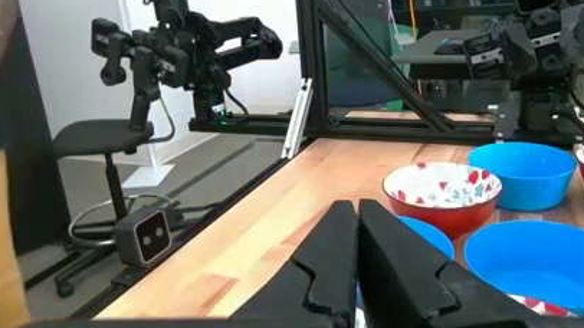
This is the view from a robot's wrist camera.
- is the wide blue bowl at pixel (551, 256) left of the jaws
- No.
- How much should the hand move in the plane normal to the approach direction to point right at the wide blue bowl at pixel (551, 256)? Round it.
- Right: 19 cm, down: 18 cm.
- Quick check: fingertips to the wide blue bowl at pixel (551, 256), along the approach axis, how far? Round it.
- 24 cm.
